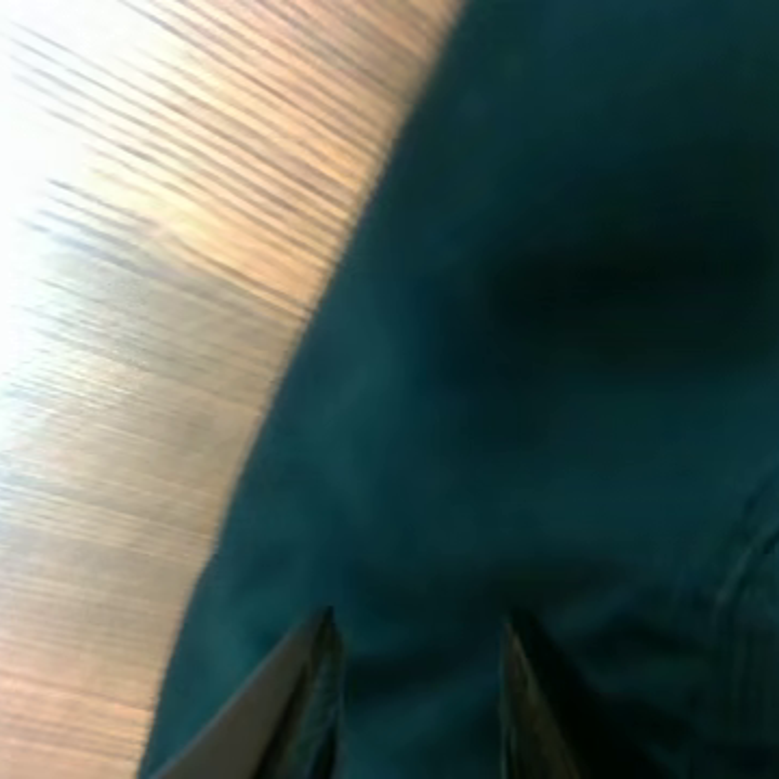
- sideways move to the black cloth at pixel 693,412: 0.073 meters to the right
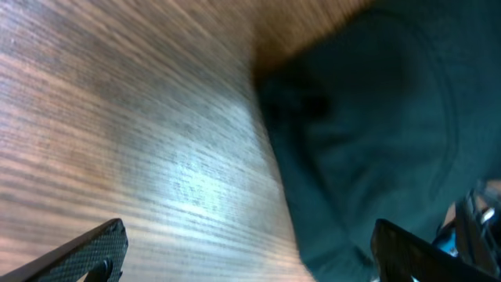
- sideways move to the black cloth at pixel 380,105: 0.066 meters to the right
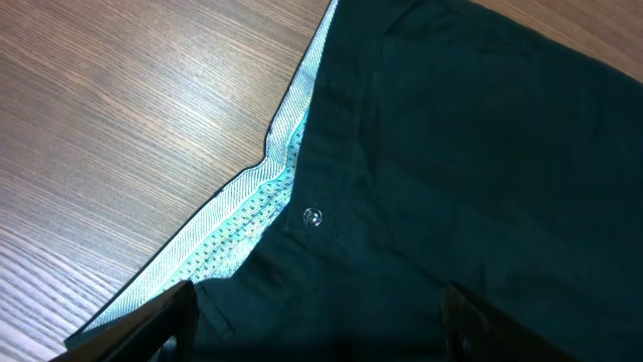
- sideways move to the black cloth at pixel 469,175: 0.132 meters to the right
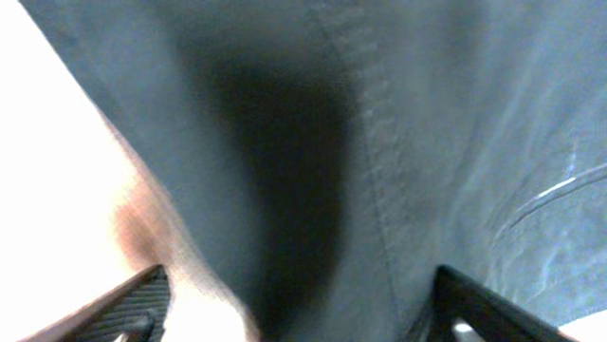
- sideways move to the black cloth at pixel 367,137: 0.028 meters to the right
